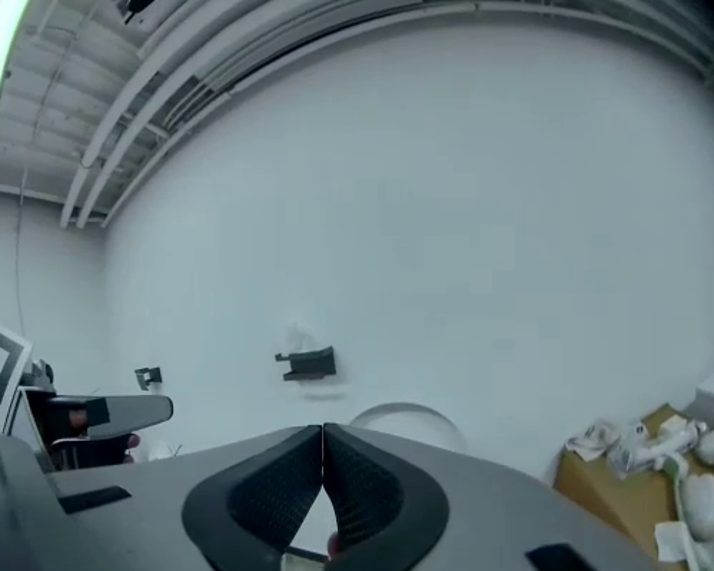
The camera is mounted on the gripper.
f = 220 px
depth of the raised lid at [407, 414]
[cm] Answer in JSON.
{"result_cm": 44.4}
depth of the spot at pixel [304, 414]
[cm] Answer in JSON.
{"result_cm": 65.3}
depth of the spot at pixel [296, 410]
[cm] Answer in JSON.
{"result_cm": 66.1}
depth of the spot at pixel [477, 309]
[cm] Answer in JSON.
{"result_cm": 56.0}
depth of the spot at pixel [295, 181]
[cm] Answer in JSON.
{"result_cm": 74.6}
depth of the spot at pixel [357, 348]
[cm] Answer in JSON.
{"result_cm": 63.4}
